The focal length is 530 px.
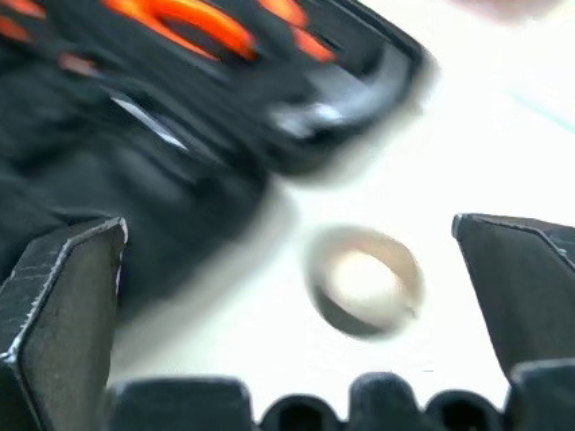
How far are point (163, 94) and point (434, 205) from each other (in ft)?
0.514

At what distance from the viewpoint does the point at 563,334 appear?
0.239 ft

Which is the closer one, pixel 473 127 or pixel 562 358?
pixel 562 358

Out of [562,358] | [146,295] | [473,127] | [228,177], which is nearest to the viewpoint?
[562,358]

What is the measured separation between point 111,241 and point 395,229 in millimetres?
204

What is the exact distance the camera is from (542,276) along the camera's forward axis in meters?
0.077

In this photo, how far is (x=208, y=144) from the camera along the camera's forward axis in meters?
0.269

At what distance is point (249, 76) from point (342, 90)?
0.053 meters

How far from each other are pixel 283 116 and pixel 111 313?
0.211 m

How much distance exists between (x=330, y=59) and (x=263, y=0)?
0.212 feet

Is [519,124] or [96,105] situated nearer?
[96,105]

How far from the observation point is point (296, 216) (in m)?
0.271

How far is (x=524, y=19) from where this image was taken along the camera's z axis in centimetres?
43.3

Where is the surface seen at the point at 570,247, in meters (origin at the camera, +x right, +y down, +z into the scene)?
(0.038, 0.004, 0.074)

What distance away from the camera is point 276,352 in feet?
0.748

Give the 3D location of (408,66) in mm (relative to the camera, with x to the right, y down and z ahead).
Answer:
(74, -91, 331)

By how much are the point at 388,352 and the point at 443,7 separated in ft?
1.013

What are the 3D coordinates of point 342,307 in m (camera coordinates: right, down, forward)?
(0.025, 0.042, 0.246)

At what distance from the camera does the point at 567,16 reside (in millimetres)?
446

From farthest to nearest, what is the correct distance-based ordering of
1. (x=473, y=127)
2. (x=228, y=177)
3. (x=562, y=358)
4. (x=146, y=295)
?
(x=473, y=127) → (x=228, y=177) → (x=146, y=295) → (x=562, y=358)

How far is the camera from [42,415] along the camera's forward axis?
0.193ft

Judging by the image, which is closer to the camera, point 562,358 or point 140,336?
point 562,358

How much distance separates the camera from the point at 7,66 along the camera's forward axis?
0.282 metres
